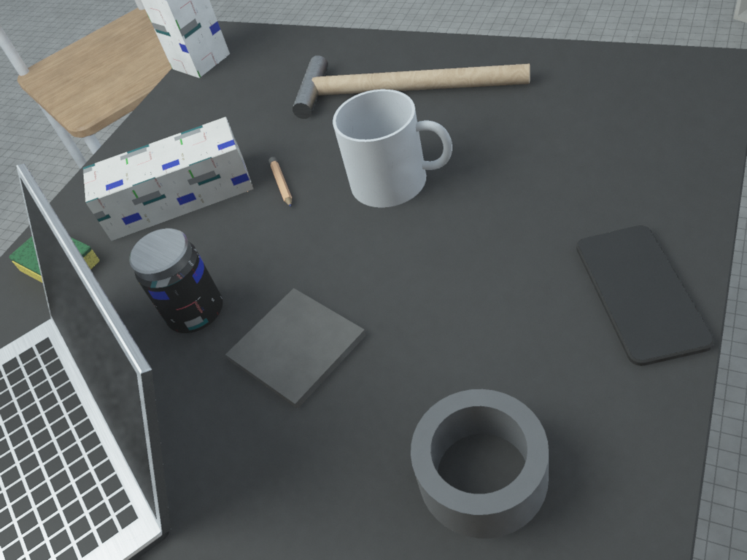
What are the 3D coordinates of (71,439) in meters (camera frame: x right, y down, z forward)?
(-0.289, 0.153, 0.683)

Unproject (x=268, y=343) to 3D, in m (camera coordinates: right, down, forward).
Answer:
(-0.106, 0.064, 0.719)

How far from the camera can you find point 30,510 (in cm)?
64.3

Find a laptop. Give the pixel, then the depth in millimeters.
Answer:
(76,419), 697 millimeters

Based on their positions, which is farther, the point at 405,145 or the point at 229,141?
the point at 229,141

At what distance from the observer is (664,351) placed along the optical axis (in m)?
0.63

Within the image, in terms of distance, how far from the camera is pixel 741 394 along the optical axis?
144.8 centimetres

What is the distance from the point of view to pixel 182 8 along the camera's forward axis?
1019 millimetres

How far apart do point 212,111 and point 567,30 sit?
5.673 feet

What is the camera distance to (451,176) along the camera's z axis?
2.770 feet

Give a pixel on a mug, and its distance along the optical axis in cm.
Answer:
(387,157), 77.6 cm

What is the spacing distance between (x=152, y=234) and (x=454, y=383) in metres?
0.34

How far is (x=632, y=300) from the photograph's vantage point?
674 mm

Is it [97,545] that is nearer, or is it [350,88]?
[97,545]

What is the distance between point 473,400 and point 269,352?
0.736 ft

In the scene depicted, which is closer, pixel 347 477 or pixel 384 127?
pixel 347 477

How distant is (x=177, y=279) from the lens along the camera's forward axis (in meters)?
0.70

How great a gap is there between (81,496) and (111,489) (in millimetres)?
29

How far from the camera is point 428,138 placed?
89.7 cm
